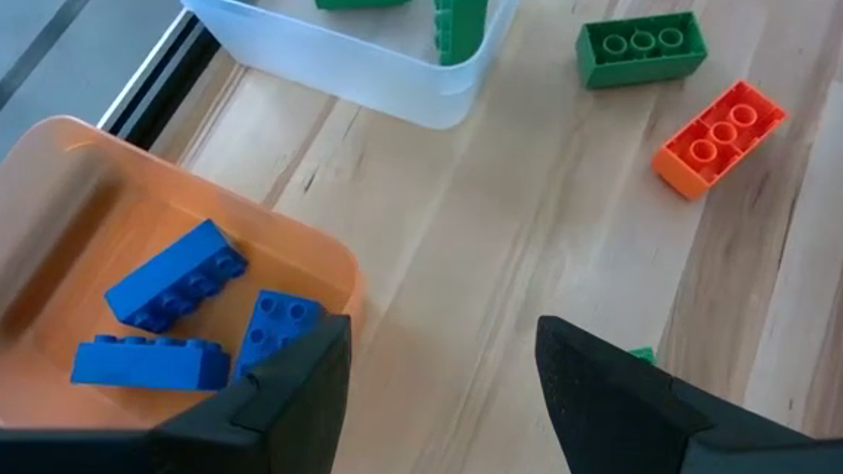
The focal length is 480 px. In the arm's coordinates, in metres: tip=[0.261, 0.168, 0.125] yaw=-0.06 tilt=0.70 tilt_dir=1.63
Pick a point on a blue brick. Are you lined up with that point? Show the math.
Blue brick: at (286, 313)
Spot straight below the gripper: (456, 388)
Gap right in the image ≈ -0.083 m
Gap up in the image ≈ 0.034 m
Image right, in the arm's axes = (cos(yaw), sin(yaw)) = (cos(-0.06), sin(-0.06)) = (0.998, -0.060)
Image up, in the arm's axes = (-sin(yaw), cos(yaw)) = (0.060, 0.998)
Move = gap right * image right + gap up * image up = -0.083 * (0.998, -0.060) + 0.034 * (0.060, 0.998) = (-0.081, 0.039) m
New position = tip + move = (0.261, 0.168) + (-0.081, 0.039) = (0.180, 0.207) m
Length of the move = sqrt((-0.081)^2 + 0.039^2) = 0.090 m
Lined up (within 0.02 m)? 0.090 >= 0.02, so no
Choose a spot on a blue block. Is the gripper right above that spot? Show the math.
Blue block: at (186, 274)
Spot straight below the gripper: (456, 388)
Gap right in the image ≈ -0.130 m
Gap up in the image ≈ 0.052 m
Image right, in the arm's axes = (cos(yaw), sin(yaw)) = (cos(-0.06), sin(-0.06)) = (0.998, -0.060)
Image up, in the arm's axes = (-sin(yaw), cos(yaw)) = (0.060, 0.998)
Move = gap right * image right + gap up * image up = -0.130 * (0.998, -0.060) + 0.052 * (0.060, 0.998) = (-0.127, 0.060) m
New position = tip + move = (0.261, 0.168) + (-0.127, 0.060) = (0.134, 0.228) m
Length of the move = sqrt((-0.127)^2 + 0.060^2) = 0.140 m
Lined up (within 0.02 m)? 0.140 >= 0.02, so no
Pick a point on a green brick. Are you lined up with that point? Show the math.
Green brick: at (644, 49)
Spot straight below the gripper: (456, 388)
Gap right in the image ≈ 0.112 m
Gap up in the image ≈ 0.183 m
Image right, in the arm's axes = (cos(yaw), sin(yaw)) = (cos(-0.06), sin(-0.06)) = (0.998, -0.060)
Image up, in the arm's axes = (-sin(yaw), cos(yaw)) = (0.060, 0.998)
Move = gap right * image right + gap up * image up = 0.112 * (0.998, -0.060) + 0.183 * (0.060, 0.998) = (0.123, 0.176) m
New position = tip + move = (0.261, 0.168) + (0.123, 0.176) = (0.384, 0.344) m
Length of the move = sqrt(0.123^2 + 0.176^2) = 0.215 m
Lined up (within 0.02 m)? 0.215 >= 0.02, so no
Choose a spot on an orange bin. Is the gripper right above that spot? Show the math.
Orange bin: at (81, 207)
Spot straight below the gripper: (456, 388)
Gap right in the image ≈ -0.211 m
Gap up in the image ≈ 0.100 m
Image right, in the arm's axes = (cos(yaw), sin(yaw)) = (cos(-0.06), sin(-0.06)) = (0.998, -0.060)
Image up, in the arm's axes = (-sin(yaw), cos(yaw)) = (0.060, 0.998)
Move = gap right * image right + gap up * image up = -0.211 * (0.998, -0.060) + 0.100 * (0.060, 0.998) = (-0.205, 0.112) m
New position = tip + move = (0.261, 0.168) + (-0.205, 0.112) = (0.056, 0.280) m
Length of the move = sqrt((-0.205)^2 + 0.112^2) = 0.234 m
Lined up (within 0.02 m)? 0.234 >= 0.02, so no
